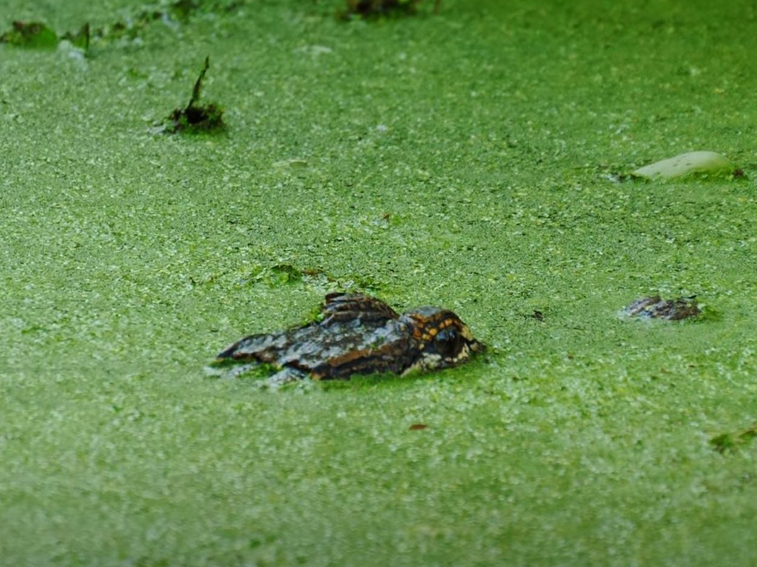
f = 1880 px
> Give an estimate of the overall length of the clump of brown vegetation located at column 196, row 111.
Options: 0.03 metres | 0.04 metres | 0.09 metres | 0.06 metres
0.06 metres
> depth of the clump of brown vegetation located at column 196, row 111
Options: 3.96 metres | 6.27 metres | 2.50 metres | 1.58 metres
1.58 metres
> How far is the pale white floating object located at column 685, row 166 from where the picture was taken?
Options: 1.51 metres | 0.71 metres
1.51 metres
